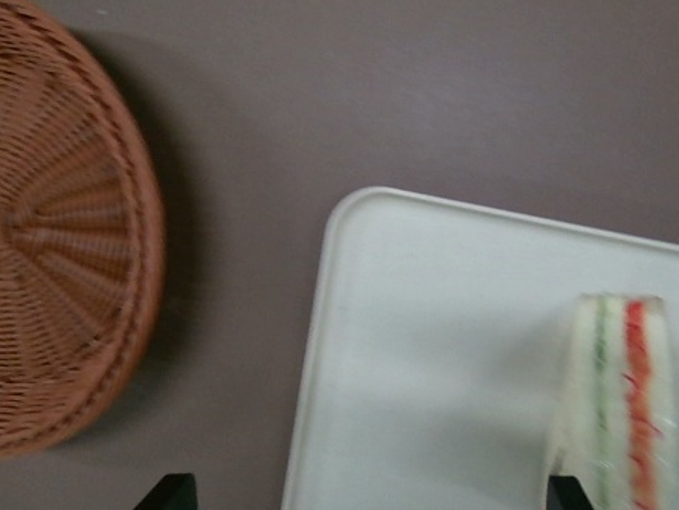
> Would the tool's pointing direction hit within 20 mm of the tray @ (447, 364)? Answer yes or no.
no
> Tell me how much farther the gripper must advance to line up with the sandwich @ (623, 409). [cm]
around 13.3 cm
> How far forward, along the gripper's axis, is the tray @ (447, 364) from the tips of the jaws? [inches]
around 8.2 in
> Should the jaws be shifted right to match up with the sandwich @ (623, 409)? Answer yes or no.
yes
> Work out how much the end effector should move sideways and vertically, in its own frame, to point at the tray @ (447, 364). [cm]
right 3.0 cm and down 2.7 cm
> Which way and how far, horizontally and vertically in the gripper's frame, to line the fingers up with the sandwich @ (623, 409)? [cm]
right 11.6 cm and down 2.9 cm
